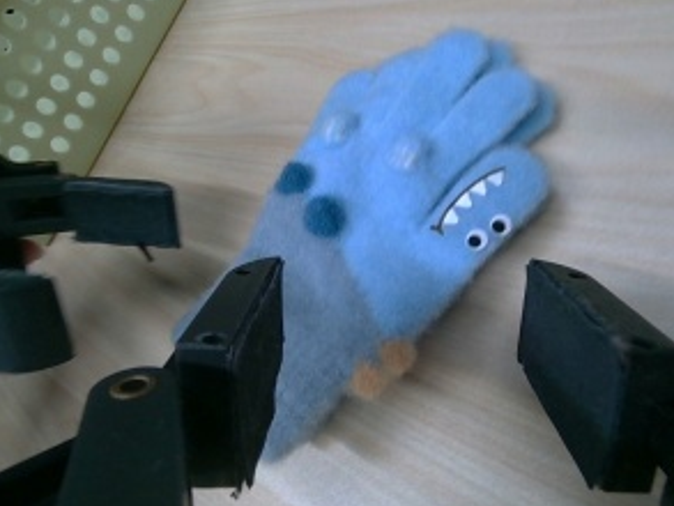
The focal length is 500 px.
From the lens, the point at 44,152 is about 28.3 centimeters away.
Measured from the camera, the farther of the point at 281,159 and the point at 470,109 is the point at 281,159.
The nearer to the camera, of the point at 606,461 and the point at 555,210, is the point at 606,461.
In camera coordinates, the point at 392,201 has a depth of 15.0 centimeters.
